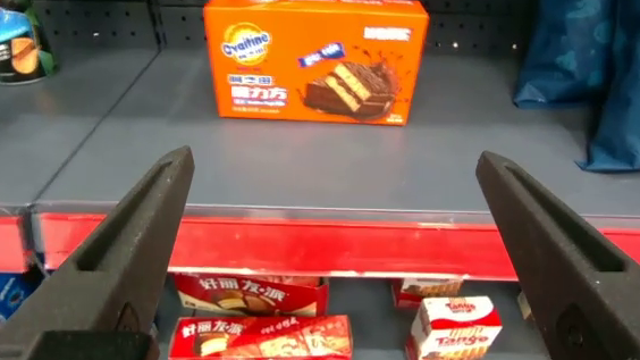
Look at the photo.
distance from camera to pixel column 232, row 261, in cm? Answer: Its depth is about 27.2cm.
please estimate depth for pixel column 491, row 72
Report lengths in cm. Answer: Pixel column 491, row 72 sits about 46.6cm away.
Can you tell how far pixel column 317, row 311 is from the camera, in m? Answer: Roughly 0.574m from the viewpoint.
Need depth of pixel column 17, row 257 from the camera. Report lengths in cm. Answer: Estimated at 26.0cm.
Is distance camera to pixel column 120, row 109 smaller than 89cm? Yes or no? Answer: yes
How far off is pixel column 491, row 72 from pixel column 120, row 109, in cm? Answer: 43.2cm or so.
